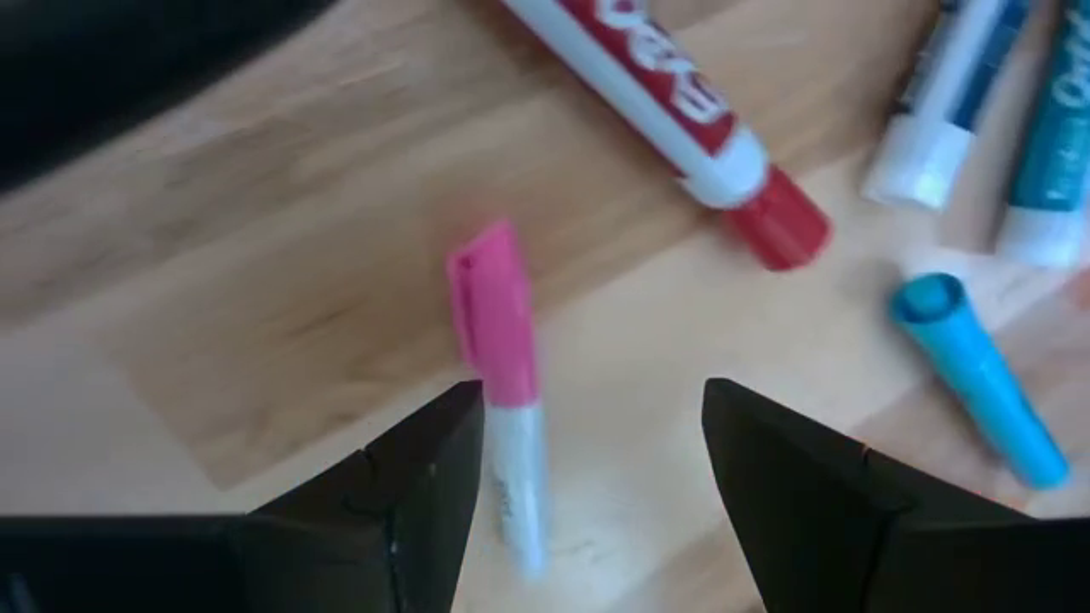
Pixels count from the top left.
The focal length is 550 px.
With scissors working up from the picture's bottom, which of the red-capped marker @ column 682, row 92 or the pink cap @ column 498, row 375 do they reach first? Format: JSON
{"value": "the pink cap"}
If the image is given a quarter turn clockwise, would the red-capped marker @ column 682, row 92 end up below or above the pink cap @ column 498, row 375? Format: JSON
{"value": "below"}
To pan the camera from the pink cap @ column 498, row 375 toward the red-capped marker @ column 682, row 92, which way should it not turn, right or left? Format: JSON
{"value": "left"}
